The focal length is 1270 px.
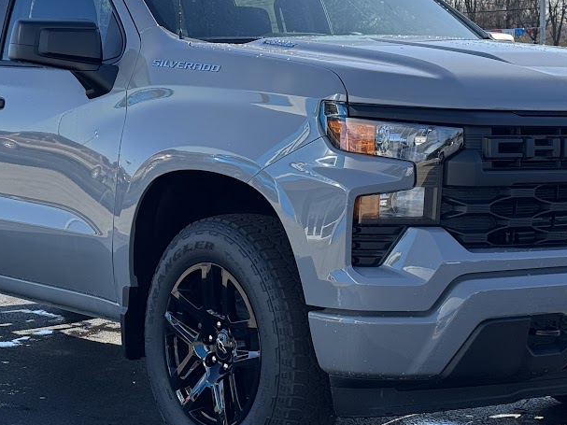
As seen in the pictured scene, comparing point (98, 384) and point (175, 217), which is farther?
point (98, 384)

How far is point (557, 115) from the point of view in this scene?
4006 millimetres

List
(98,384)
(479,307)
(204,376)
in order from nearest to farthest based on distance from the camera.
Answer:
(479,307), (204,376), (98,384)

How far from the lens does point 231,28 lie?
4.98m

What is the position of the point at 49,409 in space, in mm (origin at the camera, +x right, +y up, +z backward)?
(-999, -839, -5427)

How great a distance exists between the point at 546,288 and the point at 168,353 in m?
1.44

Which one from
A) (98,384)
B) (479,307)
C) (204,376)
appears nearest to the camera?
(479,307)

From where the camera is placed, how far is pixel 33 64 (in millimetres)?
5240

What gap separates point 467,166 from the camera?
384 cm

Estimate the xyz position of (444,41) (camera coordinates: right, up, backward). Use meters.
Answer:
(0.64, 0.68, -5.06)

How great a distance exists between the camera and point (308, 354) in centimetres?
412

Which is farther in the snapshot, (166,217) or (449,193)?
(166,217)

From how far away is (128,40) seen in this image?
191 inches

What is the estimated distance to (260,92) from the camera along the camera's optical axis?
422cm

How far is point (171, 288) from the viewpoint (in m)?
4.56

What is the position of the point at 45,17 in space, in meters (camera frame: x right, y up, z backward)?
(-1.02, 0.84, -5.40)

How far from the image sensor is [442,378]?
3.93 m

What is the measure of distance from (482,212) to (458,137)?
24 centimetres

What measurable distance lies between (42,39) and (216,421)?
60.6 inches

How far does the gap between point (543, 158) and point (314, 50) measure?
0.93 metres

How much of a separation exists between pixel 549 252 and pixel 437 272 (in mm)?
395

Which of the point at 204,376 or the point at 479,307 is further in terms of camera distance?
the point at 204,376

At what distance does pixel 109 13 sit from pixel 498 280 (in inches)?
81.9
